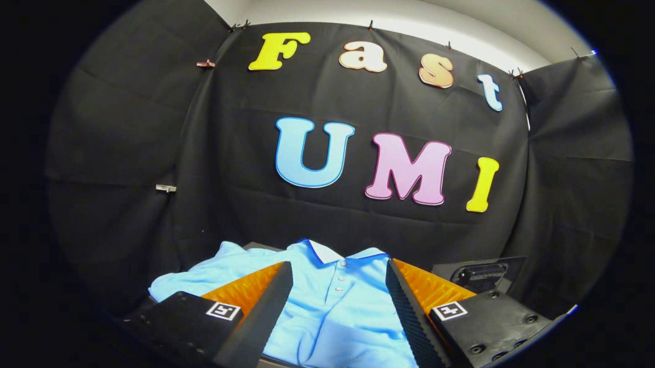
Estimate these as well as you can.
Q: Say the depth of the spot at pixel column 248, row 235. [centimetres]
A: Roughly 85.9 centimetres from the viewpoint.
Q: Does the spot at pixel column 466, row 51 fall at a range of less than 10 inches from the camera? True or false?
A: False
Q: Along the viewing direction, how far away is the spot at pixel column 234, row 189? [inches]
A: 33.5 inches from the camera.
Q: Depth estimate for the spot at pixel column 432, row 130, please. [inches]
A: Roughly 32.3 inches.
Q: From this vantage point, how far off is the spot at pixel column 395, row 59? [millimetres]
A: Somewhere near 809 millimetres.
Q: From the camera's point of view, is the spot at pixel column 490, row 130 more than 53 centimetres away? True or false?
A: True
